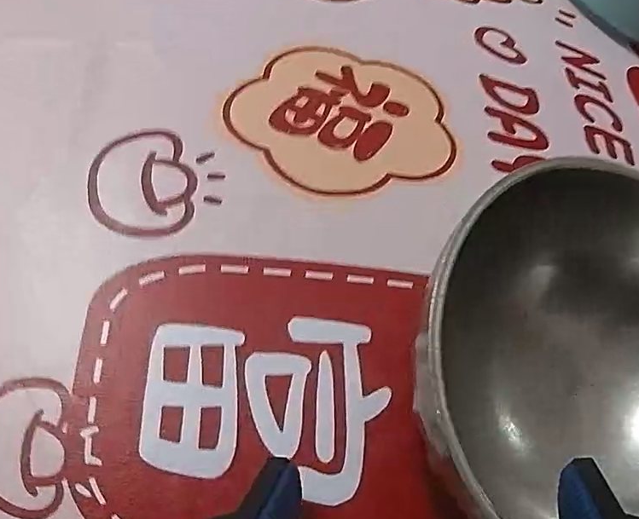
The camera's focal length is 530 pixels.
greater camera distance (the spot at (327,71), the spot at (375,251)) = spot at (327,71)
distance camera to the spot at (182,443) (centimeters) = 13.3
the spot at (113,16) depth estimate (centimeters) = 20.9
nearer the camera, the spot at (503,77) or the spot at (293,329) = spot at (293,329)
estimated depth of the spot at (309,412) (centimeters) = 14.4
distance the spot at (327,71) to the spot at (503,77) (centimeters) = 9.0
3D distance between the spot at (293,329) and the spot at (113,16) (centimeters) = 16.9
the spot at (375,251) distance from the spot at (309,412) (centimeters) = 5.8
